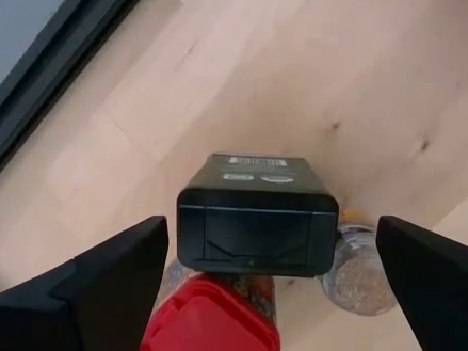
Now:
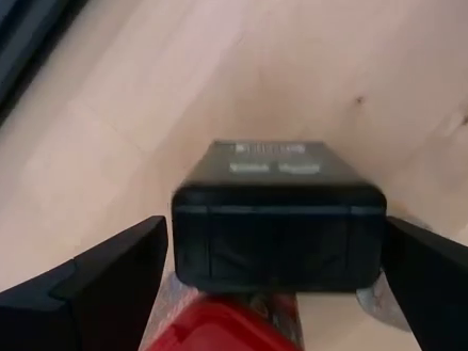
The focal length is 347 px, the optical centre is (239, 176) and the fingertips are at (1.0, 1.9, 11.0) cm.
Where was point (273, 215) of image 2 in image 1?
[254, 213]
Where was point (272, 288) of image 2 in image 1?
[250, 270]
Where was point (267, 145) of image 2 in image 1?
[255, 159]
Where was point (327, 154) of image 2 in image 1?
[304, 168]
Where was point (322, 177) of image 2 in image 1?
[293, 186]
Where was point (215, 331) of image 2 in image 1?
[205, 302]
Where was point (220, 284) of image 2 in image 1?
[210, 265]
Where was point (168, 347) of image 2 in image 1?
[168, 313]
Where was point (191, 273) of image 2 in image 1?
[189, 256]
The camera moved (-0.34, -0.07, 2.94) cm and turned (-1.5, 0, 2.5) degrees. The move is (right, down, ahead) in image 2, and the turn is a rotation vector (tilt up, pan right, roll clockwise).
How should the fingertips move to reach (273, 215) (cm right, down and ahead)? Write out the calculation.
In image 1: (254, 213)
Lens distortion: small
With the camera's turn undone = (254, 213) rotated by (1.5, 0, -2.5) degrees = (255, 203)
Shift in x = 255 - 273 = -18 px
Pixels from centre = 255 - 239 = 16 px
Depth = (focal length · move right - pixels from centre · move ahead) / shift = (347 · (-0.34) - 16 · 2.94) / (-18) = (-117.98 - 47.04) / (-18) = -165.02 / (-18) = 9.2 cm
Right of the camera = (x - centre x) · depth / focal length = (273 - 239) · 9.2 / 347 = 0.9 cm
Down from the camera = (y - centre y) · depth / focal length = (215 - 176) · 9.2 / 347 = 1.0 cm
Offset = (right, down, depth) - fingertips = (0.9, 1.0, 9.2) - (1.0, 1.9, 11.0) = (-0.1, -0.9, -1.8) cm
Between the fingers? maybe
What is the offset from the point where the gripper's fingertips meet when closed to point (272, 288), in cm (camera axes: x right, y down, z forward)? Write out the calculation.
In image 1: (250, 270)
Lens distortion: small
With the camera's turn undone = (250, 270) rotated by (1.5, 0, -2.5) degrees = (254, 260)
Shift in y = 260 - 288 = -28 px
Pixels from centre = 260 - 176 = 84 px
Depth = (focal length · move down - pixels from centre · move ahead) / shift = (347 · (-0.07) - 84 · 2.94) / (-28) = (-24.29 - 246.96) / (-28) = -271.25 / (-28) = 9.7 cm
Right of the camera = (x - centre x) · depth / focal length = (272 - 239) · 9.7 / 347 = 0.9 cm
Down from the camera = (y - centre y) · depth / focal length = (288 - 176) · 9.7 / 347 = 3.1 cm
Offset = (right, down, depth) - fingertips = (0.9, 3.1, 9.7) - (1.0, 1.9, 11.0) = (-0.1, 1.2, -1.3) cm
Between the fingers? yes
